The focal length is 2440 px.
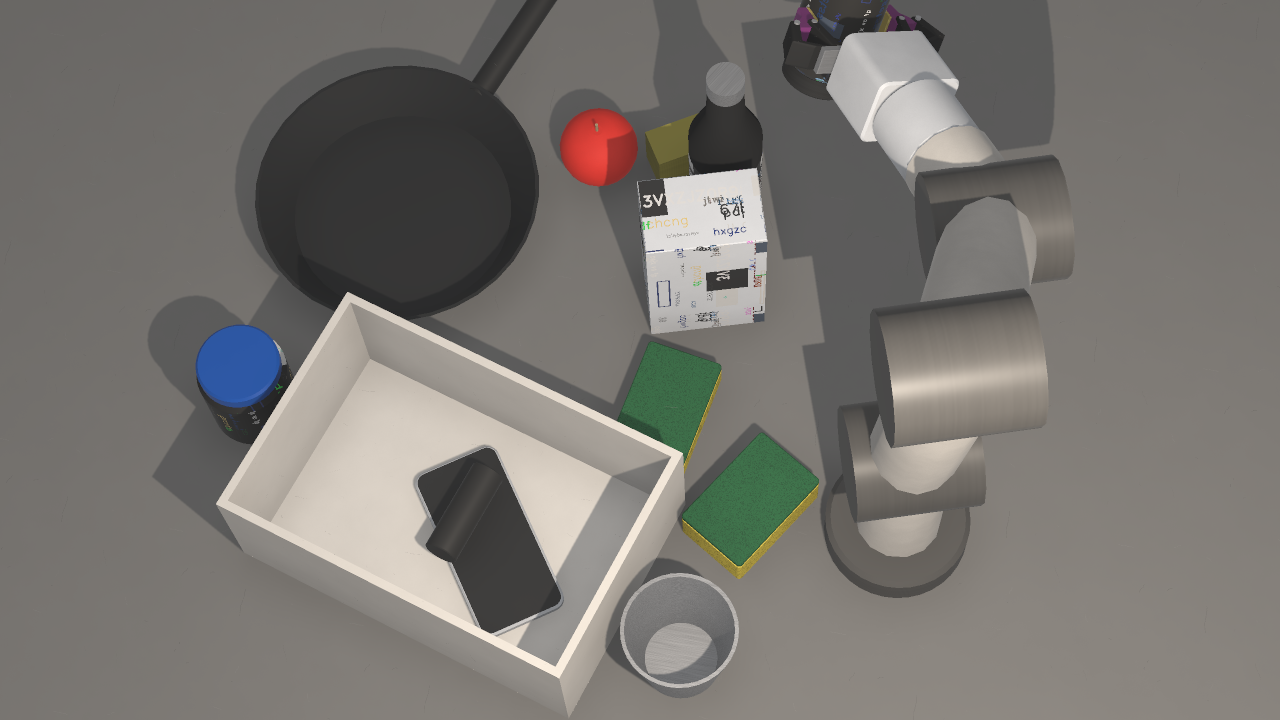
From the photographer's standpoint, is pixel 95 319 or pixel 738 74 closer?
pixel 738 74

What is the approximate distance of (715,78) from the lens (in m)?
1.873

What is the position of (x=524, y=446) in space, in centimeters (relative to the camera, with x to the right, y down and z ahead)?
(-9.5, 7.1, 200.6)

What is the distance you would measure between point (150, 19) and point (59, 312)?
290 millimetres

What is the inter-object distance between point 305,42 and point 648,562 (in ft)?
1.901

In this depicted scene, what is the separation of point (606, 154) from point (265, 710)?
1.761 ft

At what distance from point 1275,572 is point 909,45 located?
52.6 centimetres

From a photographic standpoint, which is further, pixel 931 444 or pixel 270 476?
pixel 270 476

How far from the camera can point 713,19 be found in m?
2.158

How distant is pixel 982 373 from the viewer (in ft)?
4.853

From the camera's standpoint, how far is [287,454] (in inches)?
76.89

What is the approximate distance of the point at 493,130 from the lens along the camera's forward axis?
209.8cm

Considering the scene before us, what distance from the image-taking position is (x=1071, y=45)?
2.137 m

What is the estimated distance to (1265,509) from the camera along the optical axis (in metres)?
1.968

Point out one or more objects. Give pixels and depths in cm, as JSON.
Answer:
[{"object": "sponge", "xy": [750, 505], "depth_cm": 194.2}, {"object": "cup", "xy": [679, 633], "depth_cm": 194.0}]

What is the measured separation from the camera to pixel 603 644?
1919 millimetres

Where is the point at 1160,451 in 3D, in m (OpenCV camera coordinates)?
(0.425, 0.075, 1.990)

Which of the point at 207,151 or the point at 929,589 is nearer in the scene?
the point at 929,589
